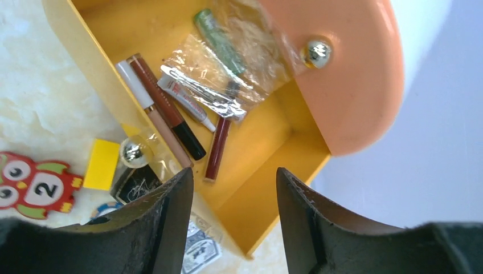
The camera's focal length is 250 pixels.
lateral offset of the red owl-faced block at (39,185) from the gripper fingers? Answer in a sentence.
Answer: The lateral offset of the red owl-faced block at (39,185) from the gripper fingertips is 18.3 cm to the left.
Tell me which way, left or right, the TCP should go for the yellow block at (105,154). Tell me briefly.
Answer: The yellow block at (105,154) lies to the gripper's left.
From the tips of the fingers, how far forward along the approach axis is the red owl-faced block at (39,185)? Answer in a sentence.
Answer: In the pointing direction, the distance still to close between the jaws and the red owl-faced block at (39,185) is 3.3 cm.
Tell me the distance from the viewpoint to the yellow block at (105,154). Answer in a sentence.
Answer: The yellow block at (105,154) appears at a camera distance of 25.3 cm.
